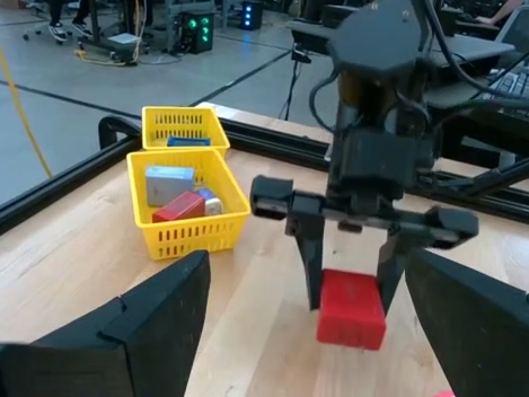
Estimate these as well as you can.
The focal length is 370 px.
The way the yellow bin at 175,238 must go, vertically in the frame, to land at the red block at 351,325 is down.
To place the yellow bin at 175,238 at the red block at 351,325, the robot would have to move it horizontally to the right in the image.
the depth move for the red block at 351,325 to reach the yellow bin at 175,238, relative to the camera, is farther
